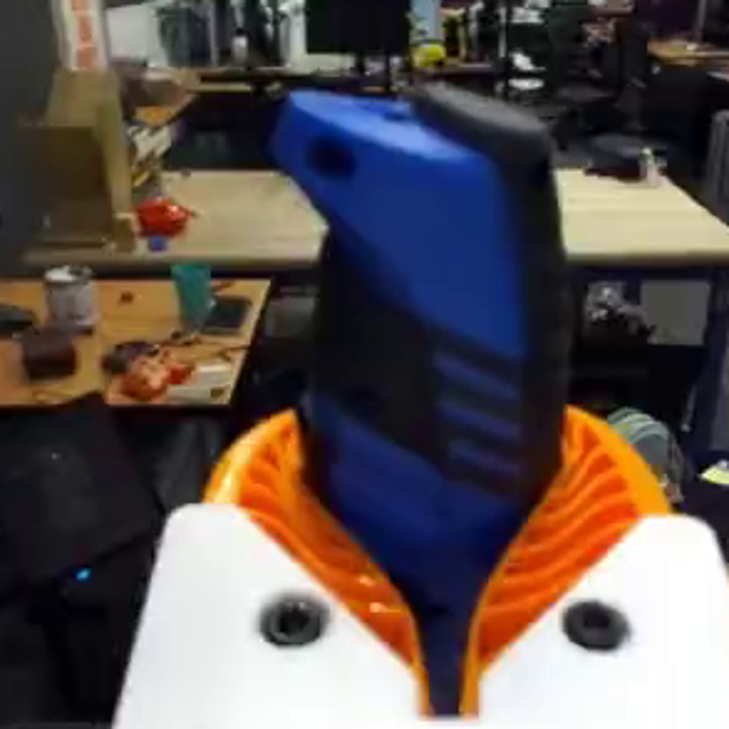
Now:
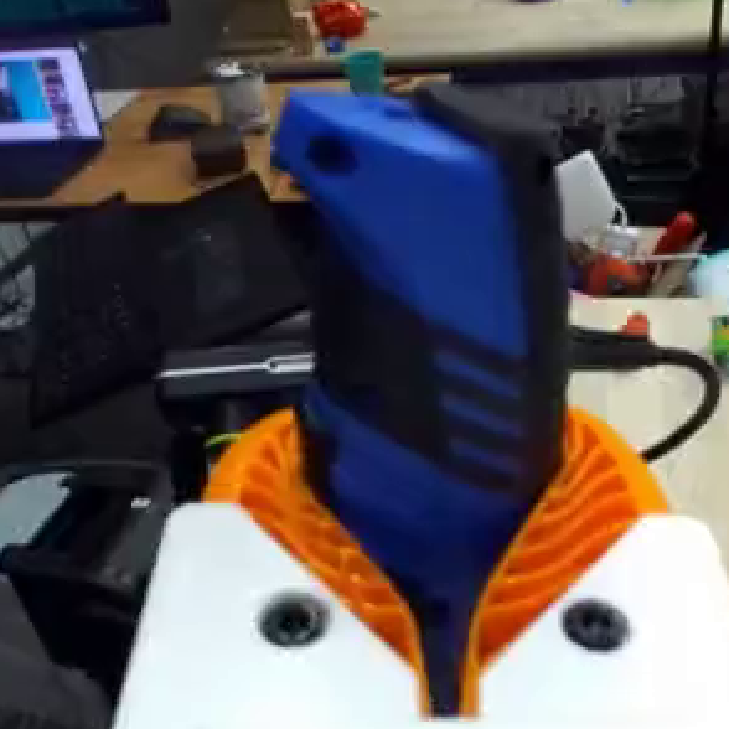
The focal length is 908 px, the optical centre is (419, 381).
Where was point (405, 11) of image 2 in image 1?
[222, 212]
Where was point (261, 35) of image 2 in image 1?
[83, 230]
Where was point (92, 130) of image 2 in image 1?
out of view
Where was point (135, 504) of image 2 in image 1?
out of view
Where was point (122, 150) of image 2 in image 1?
out of view
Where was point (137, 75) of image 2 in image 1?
out of view
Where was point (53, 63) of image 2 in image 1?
out of view
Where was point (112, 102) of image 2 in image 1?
out of view
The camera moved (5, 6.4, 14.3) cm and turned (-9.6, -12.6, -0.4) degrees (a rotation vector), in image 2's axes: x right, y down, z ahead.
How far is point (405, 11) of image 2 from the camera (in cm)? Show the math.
Same point in image 1: (222, 212)
Lens distortion: small
Corrected for the turn = (222, 212) rotated by (9.6, 12.6, 0.4) degrees = (423, 53)
Parallax in y = 53 − 11 = 42 px
Pixels from centre = 53 − 381 = -328 px
Depth = (focal length × move down − pixels from centre × move ahead) ÷ parallax = (908 × 6.4 − (-328) × 14.3) ÷ 42 = (5811.2 − (-4690.4)) ÷ 42 = 10501.6 ÷ 42 = 250.0 cm
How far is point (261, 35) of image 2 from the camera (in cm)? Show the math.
Same point in image 1: (83, 230)
Lens distortion: small
Corrected for the turn = (83, 230) rotated by (9.6, 12.6, 0.4) degrees = (289, 79)
Parallax in y = 79 − 35 = 44 px
Pixels from centre = 79 − 381 = -302 px
Depth = (focal length × move down − pixels from centre × move ahead) ÷ parallax = (908 × 6.4 − (-302) × 14.3) ÷ 44 = (5811.2 − (-4318.6)) ÷ 44 = 10129.8 ÷ 44 = 230.2 cm
